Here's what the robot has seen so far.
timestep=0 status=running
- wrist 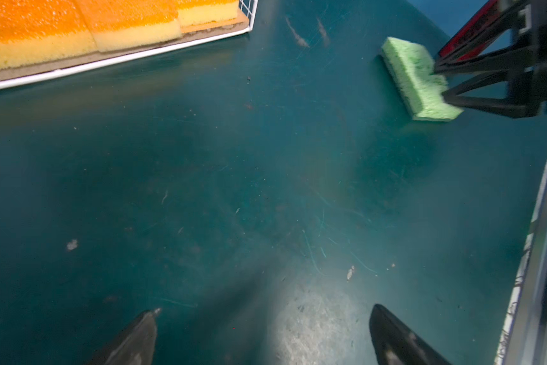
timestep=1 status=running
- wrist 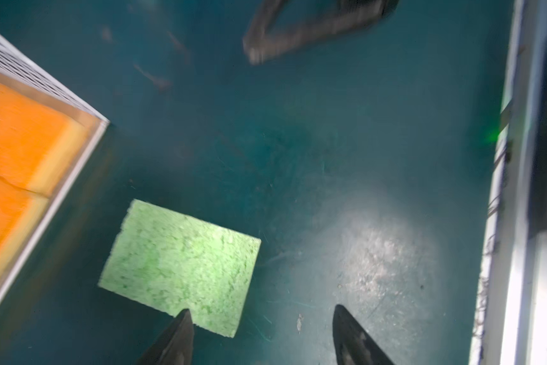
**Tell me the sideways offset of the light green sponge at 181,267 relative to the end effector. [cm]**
left by 6.2

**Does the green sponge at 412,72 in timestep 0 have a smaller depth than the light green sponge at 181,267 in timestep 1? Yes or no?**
No.

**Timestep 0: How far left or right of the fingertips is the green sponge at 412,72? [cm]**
right by 19.3

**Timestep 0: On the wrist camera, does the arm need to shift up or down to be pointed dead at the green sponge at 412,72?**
up

